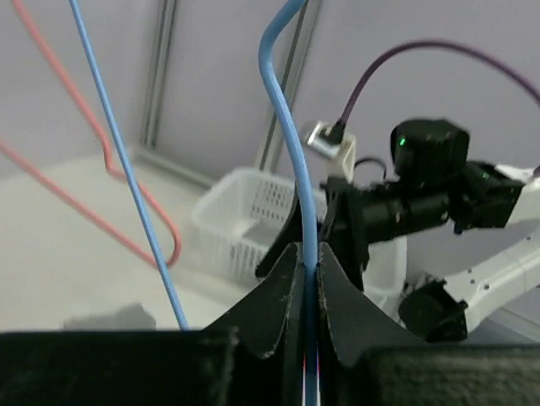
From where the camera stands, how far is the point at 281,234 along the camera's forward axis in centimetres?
50.7

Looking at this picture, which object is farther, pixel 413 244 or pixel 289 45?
pixel 413 244

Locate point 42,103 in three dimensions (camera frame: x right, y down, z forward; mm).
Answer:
(-422, -185, 867)

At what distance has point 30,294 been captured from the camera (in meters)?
0.63

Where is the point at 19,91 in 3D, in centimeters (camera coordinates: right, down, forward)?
(-43.7, -19.4, 81.5)

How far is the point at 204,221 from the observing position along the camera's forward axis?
0.75 metres

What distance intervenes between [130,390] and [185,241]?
2.667 ft

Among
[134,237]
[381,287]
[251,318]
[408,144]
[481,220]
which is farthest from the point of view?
[134,237]

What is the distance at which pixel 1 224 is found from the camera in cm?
74.6

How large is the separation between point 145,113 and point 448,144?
868 mm

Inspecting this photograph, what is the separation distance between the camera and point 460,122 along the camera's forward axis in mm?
801

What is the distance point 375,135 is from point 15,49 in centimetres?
65.4

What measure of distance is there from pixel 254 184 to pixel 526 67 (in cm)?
53.5

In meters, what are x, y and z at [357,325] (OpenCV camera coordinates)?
(0.016, 0.022, 0.080)

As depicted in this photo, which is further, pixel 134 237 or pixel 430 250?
pixel 430 250

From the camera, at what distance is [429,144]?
0.41m

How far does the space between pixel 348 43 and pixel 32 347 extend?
895 millimetres

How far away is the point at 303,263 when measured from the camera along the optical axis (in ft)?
0.41

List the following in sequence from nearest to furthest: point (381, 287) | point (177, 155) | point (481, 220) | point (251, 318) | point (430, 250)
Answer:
point (251, 318)
point (481, 220)
point (381, 287)
point (430, 250)
point (177, 155)

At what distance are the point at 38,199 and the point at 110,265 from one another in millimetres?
220

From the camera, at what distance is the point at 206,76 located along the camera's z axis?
40.83 inches

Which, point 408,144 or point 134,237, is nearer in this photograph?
point 408,144

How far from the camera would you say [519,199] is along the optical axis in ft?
1.59
